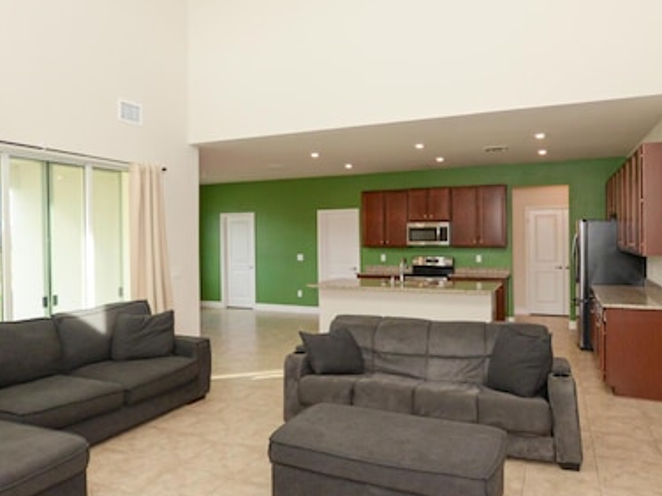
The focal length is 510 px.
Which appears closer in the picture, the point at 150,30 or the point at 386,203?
the point at 150,30

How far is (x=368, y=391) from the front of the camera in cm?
368

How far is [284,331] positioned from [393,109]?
442cm

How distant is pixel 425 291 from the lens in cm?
595

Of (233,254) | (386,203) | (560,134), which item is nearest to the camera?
(560,134)

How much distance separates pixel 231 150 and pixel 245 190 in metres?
3.99

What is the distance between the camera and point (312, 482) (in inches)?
105

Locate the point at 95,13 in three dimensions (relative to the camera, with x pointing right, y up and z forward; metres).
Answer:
(-2.32, 2.31, 4.99)

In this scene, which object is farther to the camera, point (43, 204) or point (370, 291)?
point (370, 291)

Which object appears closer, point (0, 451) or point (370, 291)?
point (0, 451)

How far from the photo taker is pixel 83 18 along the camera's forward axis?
487 centimetres

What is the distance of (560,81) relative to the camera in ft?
15.0

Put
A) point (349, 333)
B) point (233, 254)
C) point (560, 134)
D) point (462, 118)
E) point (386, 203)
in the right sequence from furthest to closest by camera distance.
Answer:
point (233, 254) > point (386, 203) > point (560, 134) > point (462, 118) > point (349, 333)

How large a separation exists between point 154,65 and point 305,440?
15.3 feet

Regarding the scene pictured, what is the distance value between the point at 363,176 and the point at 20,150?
629 centimetres

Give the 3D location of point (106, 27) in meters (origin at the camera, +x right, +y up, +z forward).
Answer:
(-2.26, 2.22, 5.09)

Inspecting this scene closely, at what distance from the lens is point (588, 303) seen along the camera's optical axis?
6394 mm

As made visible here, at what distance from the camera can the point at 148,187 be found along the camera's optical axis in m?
5.49

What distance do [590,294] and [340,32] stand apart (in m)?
4.38

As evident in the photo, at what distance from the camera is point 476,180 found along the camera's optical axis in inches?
344

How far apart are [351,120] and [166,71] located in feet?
7.47

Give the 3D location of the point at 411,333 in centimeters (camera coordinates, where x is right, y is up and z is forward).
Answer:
(64, -69, 407)

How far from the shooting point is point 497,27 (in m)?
4.77
